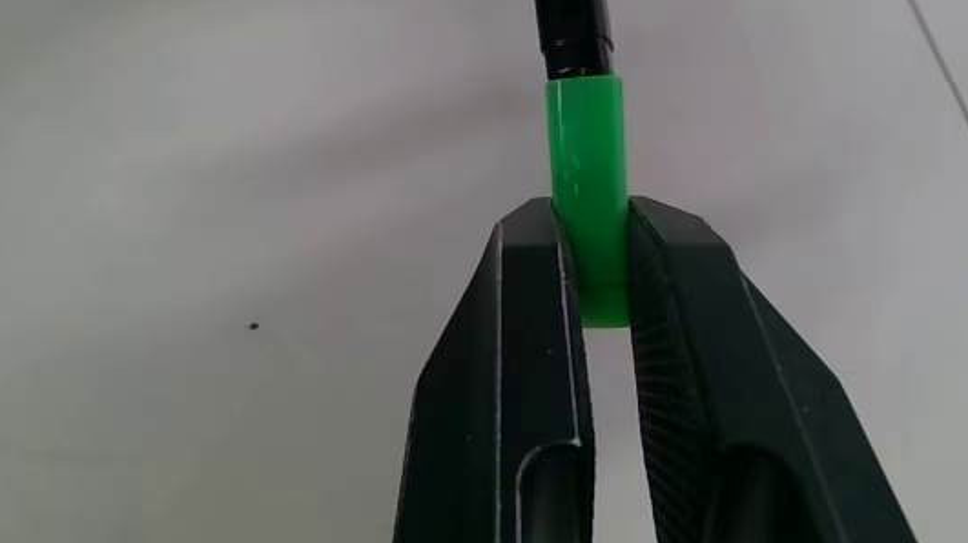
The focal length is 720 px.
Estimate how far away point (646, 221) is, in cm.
8.6
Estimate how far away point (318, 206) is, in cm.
16.7
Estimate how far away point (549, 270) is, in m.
0.074
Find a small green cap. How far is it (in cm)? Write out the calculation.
Pixel: (587, 188)
Endpoints: (584, 76), (596, 326)
Size in pixels = √((596 - 584)² + (326 - 76)²) = 250 px
Actual size ≈ 3.3 cm
Depth = focal length · actual size / size in pixels = 720 · 3.3 / 250 = 9.5 cm
